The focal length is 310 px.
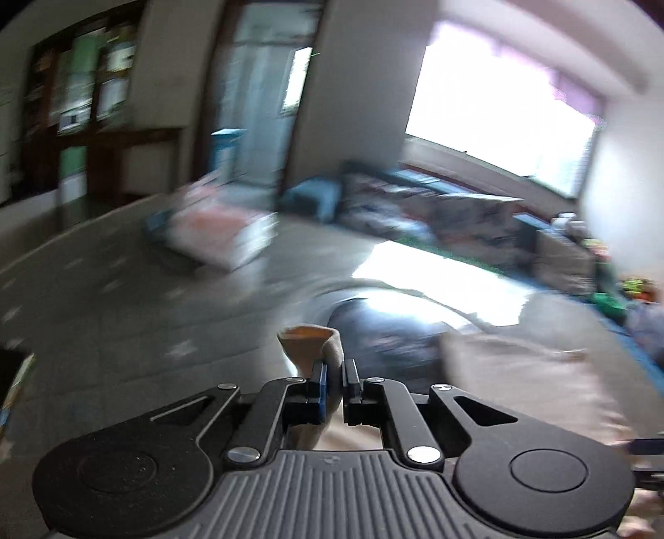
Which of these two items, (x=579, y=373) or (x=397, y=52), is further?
(x=397, y=52)

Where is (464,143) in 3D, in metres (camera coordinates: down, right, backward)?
(-1.415, 1.236, -2.530)

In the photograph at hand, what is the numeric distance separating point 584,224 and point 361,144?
2.398 m

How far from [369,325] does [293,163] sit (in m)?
2.025

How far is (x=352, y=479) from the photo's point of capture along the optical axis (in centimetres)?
5.6

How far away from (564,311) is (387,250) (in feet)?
1.478

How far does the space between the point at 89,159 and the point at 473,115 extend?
3750mm

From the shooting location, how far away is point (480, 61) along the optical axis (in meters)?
2.077

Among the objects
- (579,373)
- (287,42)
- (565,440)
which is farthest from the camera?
(287,42)

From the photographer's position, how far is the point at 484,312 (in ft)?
1.550

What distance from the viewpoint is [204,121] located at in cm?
203.3

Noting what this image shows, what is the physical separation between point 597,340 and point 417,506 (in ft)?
2.354

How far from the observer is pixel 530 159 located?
8.064 ft

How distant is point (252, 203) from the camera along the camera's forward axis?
3039 millimetres

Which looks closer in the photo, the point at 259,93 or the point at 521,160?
the point at 521,160

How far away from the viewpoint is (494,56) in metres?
2.007

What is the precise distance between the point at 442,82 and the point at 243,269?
2.895 m

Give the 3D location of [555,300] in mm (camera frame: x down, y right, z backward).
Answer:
(22, 546, -625)

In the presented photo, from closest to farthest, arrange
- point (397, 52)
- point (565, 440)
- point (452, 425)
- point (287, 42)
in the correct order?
point (565, 440) → point (452, 425) → point (397, 52) → point (287, 42)

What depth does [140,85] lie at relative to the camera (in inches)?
72.72

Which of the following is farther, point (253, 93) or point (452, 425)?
point (253, 93)

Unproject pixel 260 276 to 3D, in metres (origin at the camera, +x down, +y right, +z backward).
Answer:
(-0.020, -0.100, -0.412)

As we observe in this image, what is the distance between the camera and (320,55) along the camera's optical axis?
1.716 meters
